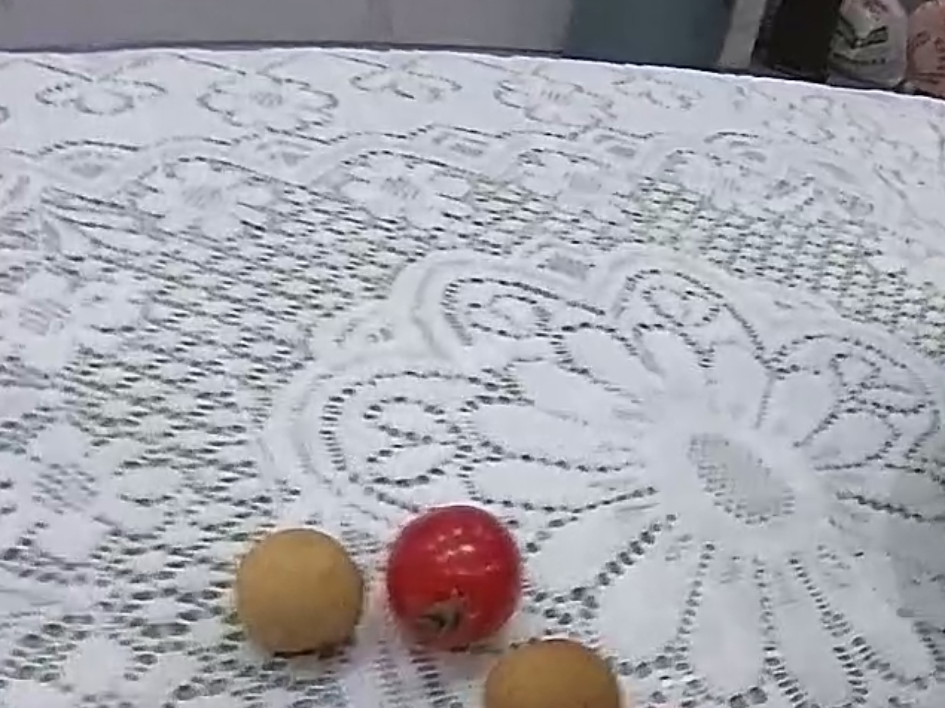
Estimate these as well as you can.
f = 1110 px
1. From the camera's view, which side of the red tomato at (x=454, y=576) should you push, left or right, to slide it toward the tan round fruit at (x=296, y=588)?
A. left
B. right
B.
2. Does nudging the tan round fruit at (x=296, y=588) toward the right edge of the picture mean closing in on the red tomato at (x=454, y=576) sideways?
A. yes
B. no
A.
